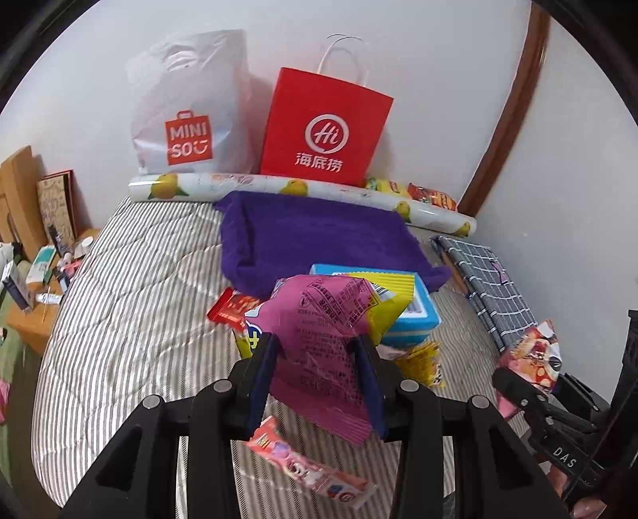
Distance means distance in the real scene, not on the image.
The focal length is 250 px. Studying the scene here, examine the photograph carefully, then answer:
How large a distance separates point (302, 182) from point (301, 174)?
0.054 metres

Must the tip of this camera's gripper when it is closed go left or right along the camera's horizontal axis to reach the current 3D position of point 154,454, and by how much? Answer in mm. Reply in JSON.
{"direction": "left", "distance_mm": 44}

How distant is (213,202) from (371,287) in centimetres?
38.8

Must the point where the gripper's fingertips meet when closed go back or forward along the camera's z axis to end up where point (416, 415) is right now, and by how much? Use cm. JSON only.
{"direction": "back", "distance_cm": 6.9}

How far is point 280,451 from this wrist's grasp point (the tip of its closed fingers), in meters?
0.121

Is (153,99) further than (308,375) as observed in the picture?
Yes

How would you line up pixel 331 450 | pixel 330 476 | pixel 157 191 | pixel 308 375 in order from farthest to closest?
pixel 157 191, pixel 331 450, pixel 330 476, pixel 308 375

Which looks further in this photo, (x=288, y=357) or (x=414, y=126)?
(x=414, y=126)

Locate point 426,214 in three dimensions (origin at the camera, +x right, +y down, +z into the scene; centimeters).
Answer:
(27.3, -15.3, 54.2)

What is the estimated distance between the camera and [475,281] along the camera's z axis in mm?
406

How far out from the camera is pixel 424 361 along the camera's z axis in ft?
0.789

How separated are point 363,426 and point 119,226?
45.2 cm

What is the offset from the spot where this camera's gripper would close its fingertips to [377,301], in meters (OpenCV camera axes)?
(0.036, -0.021, 0.006)

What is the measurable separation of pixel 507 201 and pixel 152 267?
924mm

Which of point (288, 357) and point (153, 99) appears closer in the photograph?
point (288, 357)

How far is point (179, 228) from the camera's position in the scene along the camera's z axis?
35.4 cm

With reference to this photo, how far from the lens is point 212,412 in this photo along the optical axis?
6.2cm

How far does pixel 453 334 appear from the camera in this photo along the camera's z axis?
34.6 cm

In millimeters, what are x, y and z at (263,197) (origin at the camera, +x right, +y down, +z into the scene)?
(-94, -145, 421)

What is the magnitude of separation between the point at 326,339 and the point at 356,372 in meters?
0.022

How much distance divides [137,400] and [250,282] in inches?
7.25

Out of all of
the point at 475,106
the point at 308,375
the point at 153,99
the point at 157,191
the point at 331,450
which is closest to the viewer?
the point at 308,375

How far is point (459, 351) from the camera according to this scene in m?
0.319

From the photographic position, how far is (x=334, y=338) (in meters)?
0.111

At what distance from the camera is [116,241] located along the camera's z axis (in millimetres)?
295

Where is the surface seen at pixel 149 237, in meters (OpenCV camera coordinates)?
(-0.263, -0.063, 0.323)

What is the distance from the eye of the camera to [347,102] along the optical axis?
0.370m
